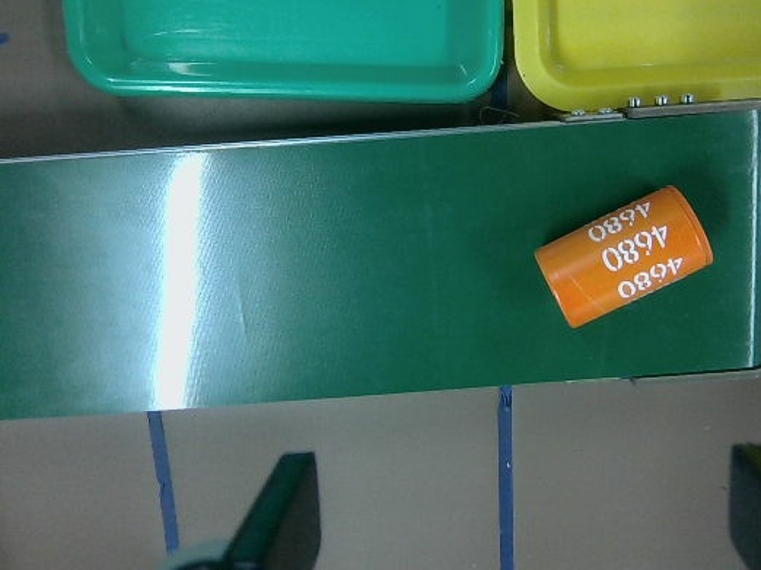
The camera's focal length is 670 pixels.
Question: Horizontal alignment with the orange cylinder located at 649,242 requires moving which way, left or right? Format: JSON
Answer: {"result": "right"}

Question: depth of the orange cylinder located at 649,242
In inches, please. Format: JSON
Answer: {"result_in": 13.8}

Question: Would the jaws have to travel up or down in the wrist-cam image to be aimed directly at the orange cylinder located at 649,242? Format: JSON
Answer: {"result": "up"}

